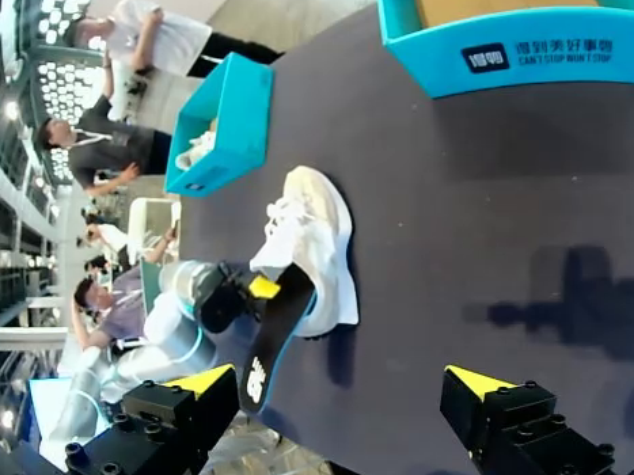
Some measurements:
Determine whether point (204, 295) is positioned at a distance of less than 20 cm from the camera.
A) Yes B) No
B) No
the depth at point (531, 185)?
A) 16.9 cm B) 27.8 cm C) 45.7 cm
B) 27.8 cm
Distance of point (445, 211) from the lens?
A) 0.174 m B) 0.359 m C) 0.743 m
B) 0.359 m
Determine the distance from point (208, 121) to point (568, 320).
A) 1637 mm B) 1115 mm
B) 1115 mm
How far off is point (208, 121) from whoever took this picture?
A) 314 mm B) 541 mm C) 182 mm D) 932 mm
D) 932 mm
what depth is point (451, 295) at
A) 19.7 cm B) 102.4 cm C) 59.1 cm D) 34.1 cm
D) 34.1 cm
